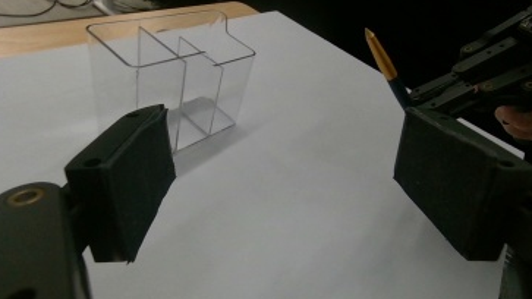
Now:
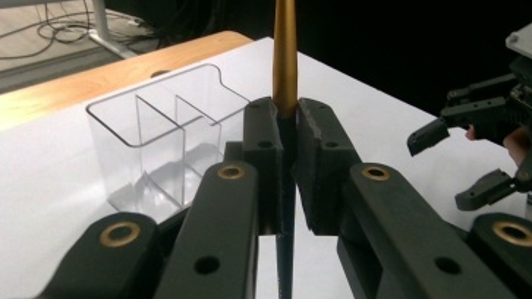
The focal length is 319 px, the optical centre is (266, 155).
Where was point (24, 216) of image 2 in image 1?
[12, 140]
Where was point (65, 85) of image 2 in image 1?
[65, 29]
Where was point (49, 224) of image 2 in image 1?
[37, 151]
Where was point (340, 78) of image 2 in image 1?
[345, 57]
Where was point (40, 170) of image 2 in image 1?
[32, 101]
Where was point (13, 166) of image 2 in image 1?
[5, 93]
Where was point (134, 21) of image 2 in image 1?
out of view
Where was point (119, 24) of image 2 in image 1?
out of view
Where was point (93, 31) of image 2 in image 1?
out of view
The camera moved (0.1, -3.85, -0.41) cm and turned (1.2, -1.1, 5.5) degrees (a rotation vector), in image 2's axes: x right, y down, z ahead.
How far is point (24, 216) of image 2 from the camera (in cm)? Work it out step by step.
In image 1: (12, 140)
Lens distortion: small
With the camera's turn undone = (12, 140) rotated by (-1.2, 1.1, -5.5) degrees = (22, 171)
Disparity in y = 171 - 216 = -45 px
Pixels from centre = 171 - 155 = 16 px
Depth = (focal length * move down - pixels from centre * move ahead) / disparity = (319 * (-3.85) - 16 * (-0.41)) / (-45) = (-1228.15 - (-6.56)) / (-45) = -1221.59 / (-45) = 27.1 cm
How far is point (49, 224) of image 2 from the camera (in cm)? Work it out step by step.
In image 1: (37, 151)
Lens distortion: small
With the camera's turn undone = (37, 151) rotated by (-1.2, 1.1, -5.5) degrees = (47, 179)
Disparity in y = 179 - 224 = -45 px
Pixels from centre = 179 - 155 = 24 px
Depth = (focal length * move down - pixels from centre * move ahead) / disparity = (319 * (-3.85) - 24 * (-0.41)) / (-45) = (-1228.15 - (-9.84)) / (-45) = -1218.31 / (-45) = 27.1 cm
